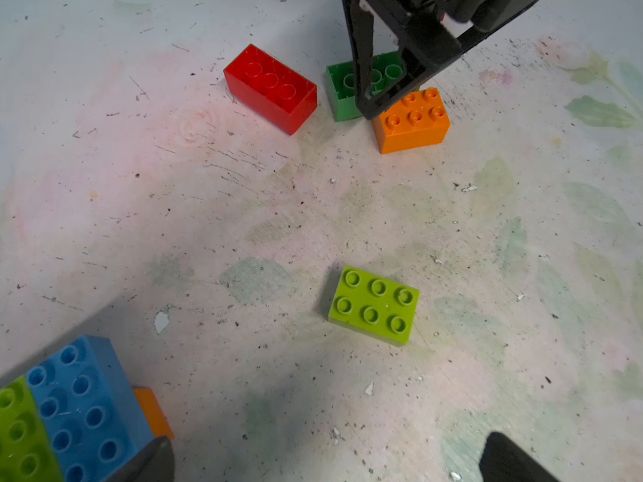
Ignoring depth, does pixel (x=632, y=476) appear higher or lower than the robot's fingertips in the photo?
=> lower
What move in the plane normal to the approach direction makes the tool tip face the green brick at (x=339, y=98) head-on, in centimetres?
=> right 0.8 centimetres, up 8.3 centimetres
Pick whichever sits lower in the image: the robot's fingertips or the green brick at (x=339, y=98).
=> the robot's fingertips
